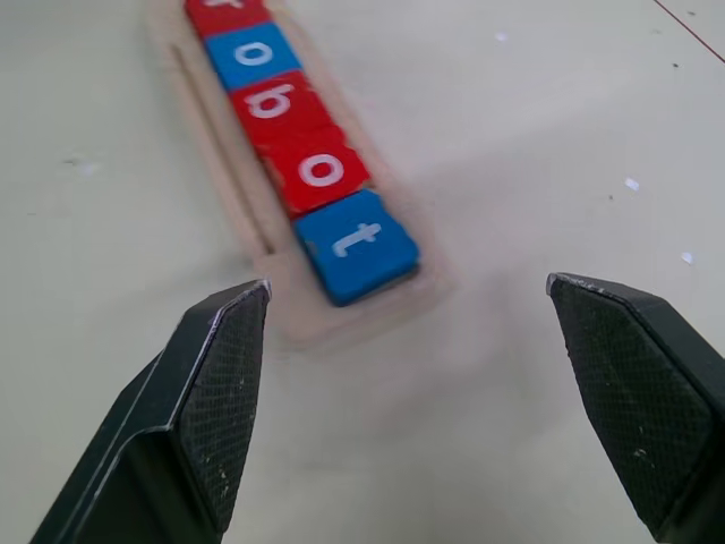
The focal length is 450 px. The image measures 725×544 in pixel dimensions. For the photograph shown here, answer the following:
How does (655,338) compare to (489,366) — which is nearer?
(655,338)

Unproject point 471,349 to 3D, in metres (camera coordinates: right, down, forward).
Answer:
(0.034, 0.024, 0.134)

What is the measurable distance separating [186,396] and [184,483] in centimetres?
1.2

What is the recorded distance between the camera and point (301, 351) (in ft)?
0.434

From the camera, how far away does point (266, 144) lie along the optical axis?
0.159 meters

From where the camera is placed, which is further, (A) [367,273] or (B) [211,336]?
(A) [367,273]

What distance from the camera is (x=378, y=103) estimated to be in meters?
0.178

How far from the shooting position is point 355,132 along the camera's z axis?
171 millimetres

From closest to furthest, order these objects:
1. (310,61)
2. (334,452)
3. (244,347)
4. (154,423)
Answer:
(154,423), (244,347), (334,452), (310,61)

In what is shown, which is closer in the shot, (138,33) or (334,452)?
(334,452)

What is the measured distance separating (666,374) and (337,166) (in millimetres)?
119

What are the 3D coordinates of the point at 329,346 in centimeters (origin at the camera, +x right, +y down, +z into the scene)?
(-0.8, 2.2, 13.4)

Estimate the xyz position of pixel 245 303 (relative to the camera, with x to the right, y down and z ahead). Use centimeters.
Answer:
(-2.1, 0.6, 8.5)

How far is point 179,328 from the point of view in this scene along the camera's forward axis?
0.233ft

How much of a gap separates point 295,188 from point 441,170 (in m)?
0.055

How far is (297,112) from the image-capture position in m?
0.166

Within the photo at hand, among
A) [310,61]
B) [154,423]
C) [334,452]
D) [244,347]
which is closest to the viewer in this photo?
[154,423]

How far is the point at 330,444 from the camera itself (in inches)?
4.54

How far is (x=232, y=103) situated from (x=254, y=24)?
0.148 feet

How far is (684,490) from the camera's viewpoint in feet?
0.199

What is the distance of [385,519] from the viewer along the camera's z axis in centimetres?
10.3

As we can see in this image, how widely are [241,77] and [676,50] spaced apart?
0.654ft

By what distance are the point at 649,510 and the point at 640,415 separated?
1.4 centimetres
